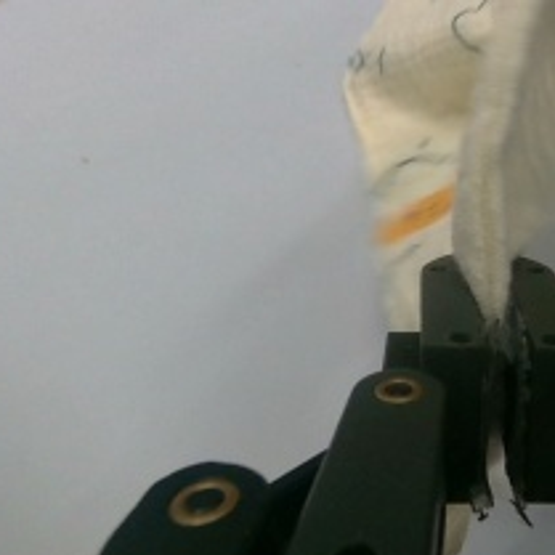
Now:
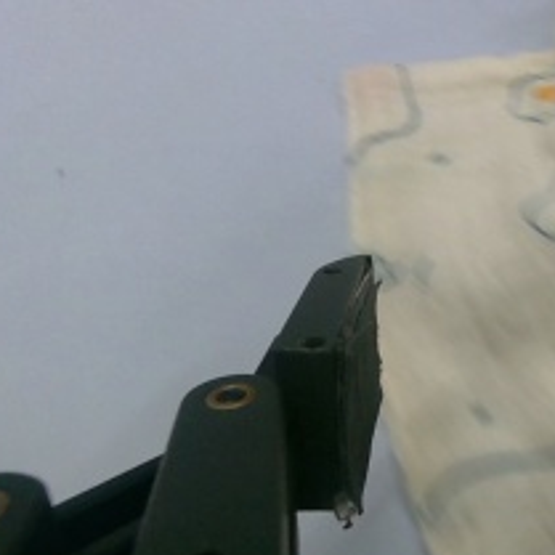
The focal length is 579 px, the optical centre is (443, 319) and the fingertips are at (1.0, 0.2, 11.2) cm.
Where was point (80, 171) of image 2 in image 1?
[101, 157]
